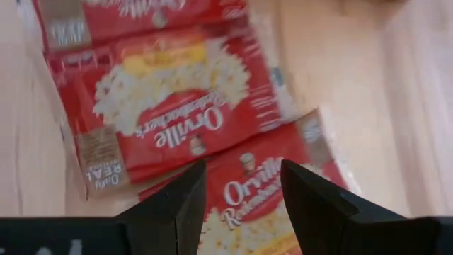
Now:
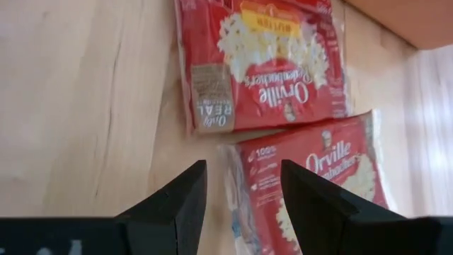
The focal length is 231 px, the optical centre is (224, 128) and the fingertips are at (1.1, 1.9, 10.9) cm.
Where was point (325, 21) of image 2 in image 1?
[238, 26]
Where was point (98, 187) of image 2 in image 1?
out of view
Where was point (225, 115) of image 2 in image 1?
[116, 173]
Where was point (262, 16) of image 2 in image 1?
[150, 56]
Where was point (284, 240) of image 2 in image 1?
out of view
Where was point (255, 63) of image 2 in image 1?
[148, 108]
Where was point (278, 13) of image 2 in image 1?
[171, 43]
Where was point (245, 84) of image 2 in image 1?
[137, 135]
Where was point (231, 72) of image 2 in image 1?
[116, 130]
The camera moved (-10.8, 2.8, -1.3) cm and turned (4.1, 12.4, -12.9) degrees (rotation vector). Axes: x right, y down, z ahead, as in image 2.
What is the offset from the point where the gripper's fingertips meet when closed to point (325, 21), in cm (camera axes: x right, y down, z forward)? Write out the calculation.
In image 1: (238, 26)
Lens distortion: small
Without the rotation = (238, 26) rotated by (-4.1, -12.4, 12.9) degrees = (209, 45)
Shift in x = 209 - 325 = -116 px
Pixels from centre = 209 - 224 = -15 px
Depth = (focal length * move right - pixels from centre * move ahead) / shift = (231 * (-10.8) - (-15) * (-1.3)) / (-116) = (-2494.8 - 19.5) / (-116) = -2514.3 / (-116) = 21.7 cm
Right of the camera = (x - centre x) * depth / focal length = (325 - 224) * 21.7 / 231 = 9.5 cm
Down from the camera = (y - centre y) * depth / focal length = (21 - 128) * 21.7 / 231 = -10.1 cm
Offset = (right, down, depth) - fingertips = (9.5, -10.1, 21.7) - (1.1, 1.9, 10.9) = (8.4, -12.0, 10.8) cm
Between the fingers? no
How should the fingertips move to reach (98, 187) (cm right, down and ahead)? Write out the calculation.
In image 1: out of view, so can't triangulate
Depth ≈ 11.7 cm
Right of the camera = (x - centre x) * depth / focal length = (98 - 224) * 11.7 / 231 = -6.4 cm
Down from the camera = (y - centre y) * depth / focal length = (187 - 128) * 11.7 / 231 = 3.0 cm
Offset = (right, down, depth) - fingertips = (-6.4, 3.0, 11.7) - (1.1, 1.9, 10.9) = (-7.5, 1.1, 0.8) cm
Between the fingers? no
